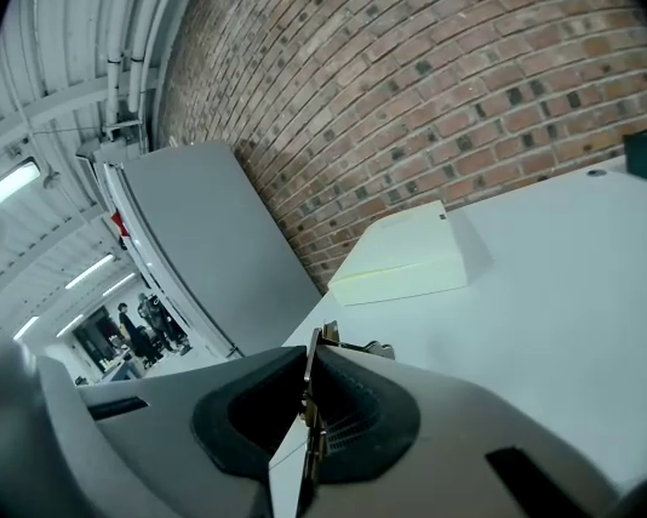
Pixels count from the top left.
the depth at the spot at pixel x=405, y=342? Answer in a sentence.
The photo places the spot at pixel x=405, y=342 at a depth of 0.24 metres.
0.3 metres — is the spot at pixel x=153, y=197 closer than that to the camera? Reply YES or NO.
NO
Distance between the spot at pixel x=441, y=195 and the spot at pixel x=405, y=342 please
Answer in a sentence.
The 3D distance between the spot at pixel x=441, y=195 and the spot at pixel x=405, y=342 comes to 0.48 metres.
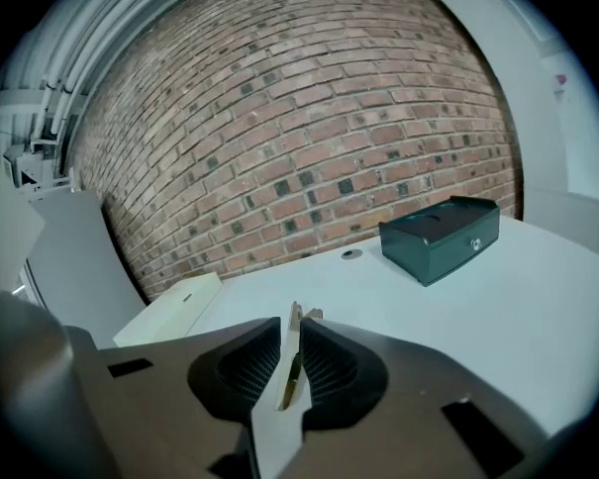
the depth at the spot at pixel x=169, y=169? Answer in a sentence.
The photo places the spot at pixel x=169, y=169 at a depth of 0.43 metres.
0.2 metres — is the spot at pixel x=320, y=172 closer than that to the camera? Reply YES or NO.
NO
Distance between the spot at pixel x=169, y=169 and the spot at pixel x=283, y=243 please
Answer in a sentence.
The 3D distance between the spot at pixel x=169, y=169 and the spot at pixel x=283, y=243 comes to 0.53 metres.
